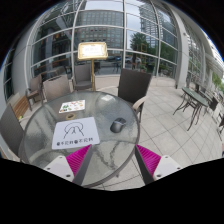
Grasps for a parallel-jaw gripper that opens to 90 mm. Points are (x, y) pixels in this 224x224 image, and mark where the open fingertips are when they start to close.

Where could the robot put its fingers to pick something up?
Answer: [[110, 124], [122, 132]]

